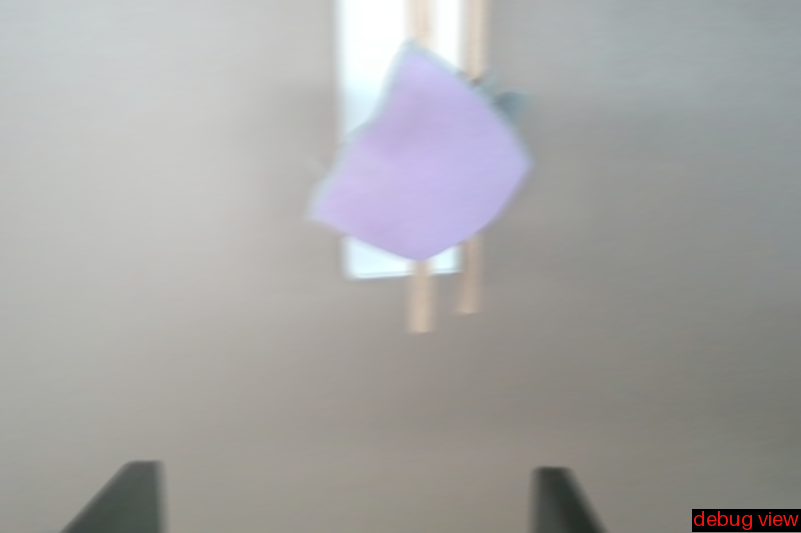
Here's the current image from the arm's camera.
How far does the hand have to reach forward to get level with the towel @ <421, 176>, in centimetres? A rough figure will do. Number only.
24
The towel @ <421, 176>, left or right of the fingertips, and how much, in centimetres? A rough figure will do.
3 right
